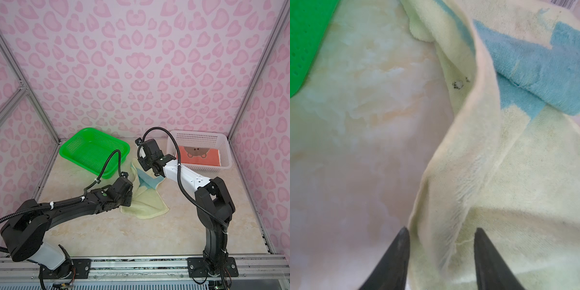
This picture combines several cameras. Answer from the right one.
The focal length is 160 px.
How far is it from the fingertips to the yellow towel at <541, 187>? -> 4.6 inches.
